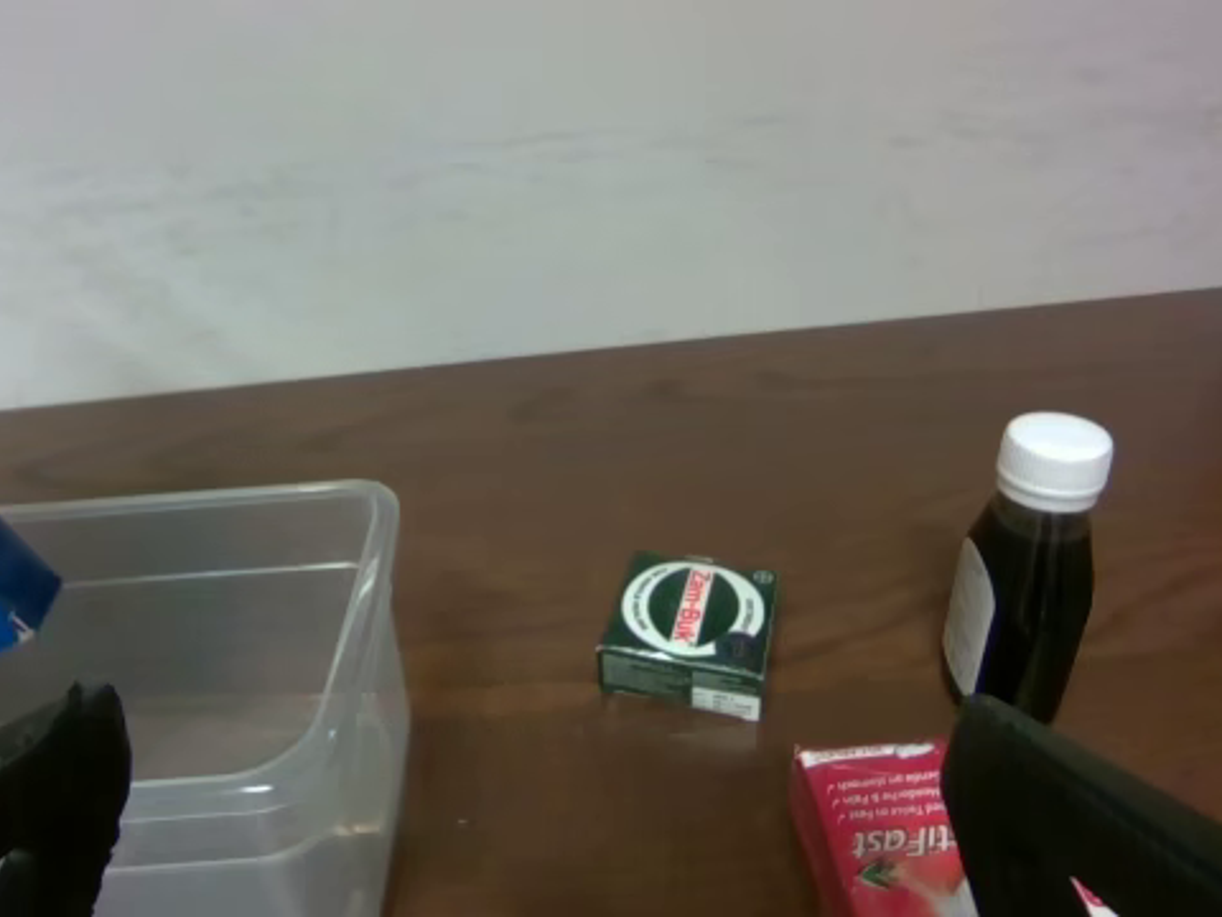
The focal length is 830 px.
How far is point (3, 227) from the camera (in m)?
0.548
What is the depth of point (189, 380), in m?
0.610
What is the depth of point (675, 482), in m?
0.447
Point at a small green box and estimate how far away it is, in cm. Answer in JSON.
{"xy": [691, 622], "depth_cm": 32.1}
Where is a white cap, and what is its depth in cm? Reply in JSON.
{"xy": [1055, 459], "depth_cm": 24.7}
